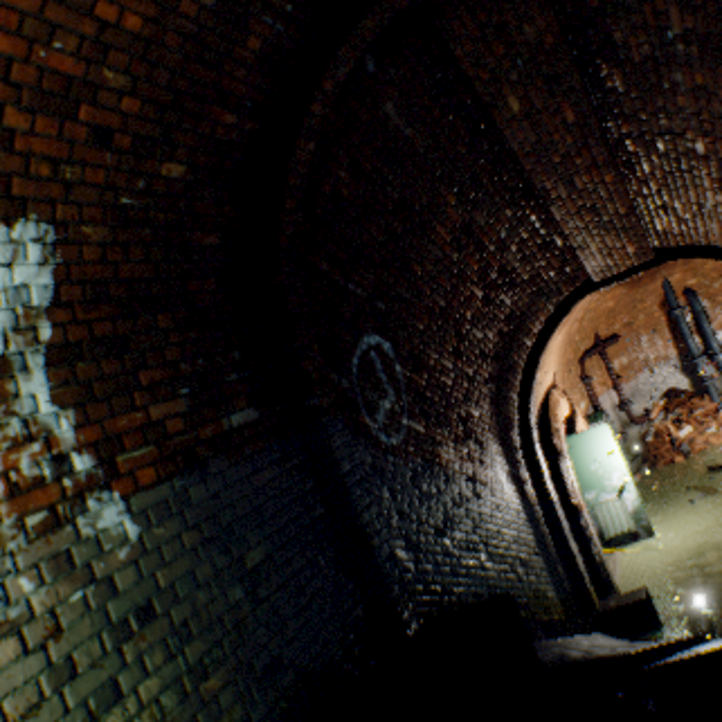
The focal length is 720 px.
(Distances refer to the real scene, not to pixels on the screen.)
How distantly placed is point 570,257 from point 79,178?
6145 millimetres

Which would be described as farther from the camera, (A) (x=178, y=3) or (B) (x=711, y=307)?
(B) (x=711, y=307)

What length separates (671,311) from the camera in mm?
16604

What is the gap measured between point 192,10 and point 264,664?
338 centimetres

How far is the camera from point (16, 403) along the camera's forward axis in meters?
3.20

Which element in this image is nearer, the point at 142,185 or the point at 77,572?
the point at 77,572

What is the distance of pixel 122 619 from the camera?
11.0ft

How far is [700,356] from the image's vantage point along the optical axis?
54.2 feet

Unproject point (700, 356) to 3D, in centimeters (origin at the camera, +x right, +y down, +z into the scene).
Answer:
(832, -11, 1653)

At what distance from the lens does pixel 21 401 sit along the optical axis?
323cm

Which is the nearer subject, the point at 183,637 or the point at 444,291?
the point at 183,637

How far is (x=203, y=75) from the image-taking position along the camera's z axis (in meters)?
4.03

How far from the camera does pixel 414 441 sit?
6.72m

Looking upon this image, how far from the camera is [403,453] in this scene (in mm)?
6440

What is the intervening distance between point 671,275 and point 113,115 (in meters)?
15.8

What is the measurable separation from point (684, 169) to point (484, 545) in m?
4.34

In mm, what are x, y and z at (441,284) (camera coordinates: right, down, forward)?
(868, -790, 7215)

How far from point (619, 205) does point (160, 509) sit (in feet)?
18.8

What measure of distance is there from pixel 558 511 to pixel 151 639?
710 cm

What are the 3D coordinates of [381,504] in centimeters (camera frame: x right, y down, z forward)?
(21, 110, 576)

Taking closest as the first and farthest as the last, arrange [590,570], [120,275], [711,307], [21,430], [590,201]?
[21,430] < [120,275] < [590,201] < [590,570] < [711,307]

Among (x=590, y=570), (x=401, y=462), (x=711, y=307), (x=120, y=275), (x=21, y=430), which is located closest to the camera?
(x=21, y=430)

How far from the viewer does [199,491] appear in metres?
4.02
